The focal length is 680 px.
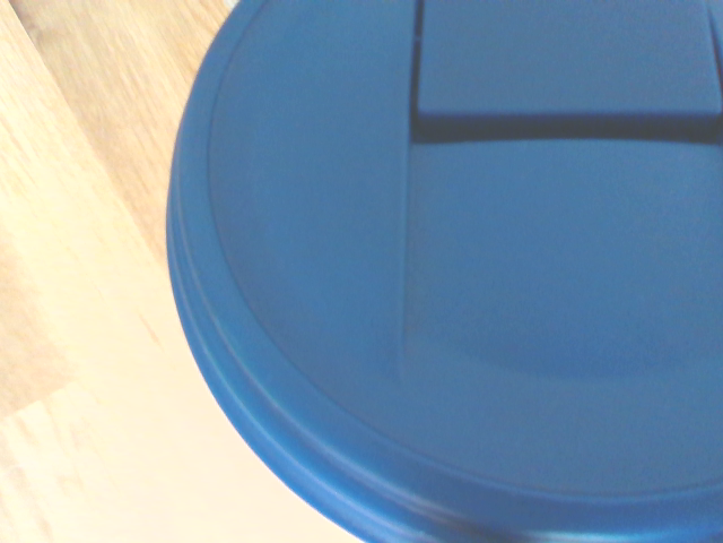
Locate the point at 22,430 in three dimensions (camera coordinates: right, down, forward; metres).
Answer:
(-0.167, 0.081, 0.340)

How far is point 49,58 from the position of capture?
1.109 feet

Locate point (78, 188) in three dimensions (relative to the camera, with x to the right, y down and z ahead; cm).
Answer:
(-14.1, -3.8, 34.2)

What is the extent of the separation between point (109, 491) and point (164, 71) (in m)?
0.21

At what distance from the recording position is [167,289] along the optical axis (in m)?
0.35

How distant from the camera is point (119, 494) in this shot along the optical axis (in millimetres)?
352

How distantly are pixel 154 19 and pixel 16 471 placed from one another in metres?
0.23

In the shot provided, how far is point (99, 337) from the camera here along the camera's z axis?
34.6 cm

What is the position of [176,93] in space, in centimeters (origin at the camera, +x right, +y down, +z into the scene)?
(-9.4, -8.7, 35.0)

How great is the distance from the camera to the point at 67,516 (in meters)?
0.35

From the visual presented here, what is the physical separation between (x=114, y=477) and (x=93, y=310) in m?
0.09

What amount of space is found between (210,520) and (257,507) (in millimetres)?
25

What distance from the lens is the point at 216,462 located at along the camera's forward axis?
1.187 ft

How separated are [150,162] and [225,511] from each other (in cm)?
18.6

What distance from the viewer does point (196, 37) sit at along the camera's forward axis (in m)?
0.35

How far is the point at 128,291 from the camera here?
13.72 inches

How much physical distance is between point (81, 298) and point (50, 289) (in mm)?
15

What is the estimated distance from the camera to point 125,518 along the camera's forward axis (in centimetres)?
35.3
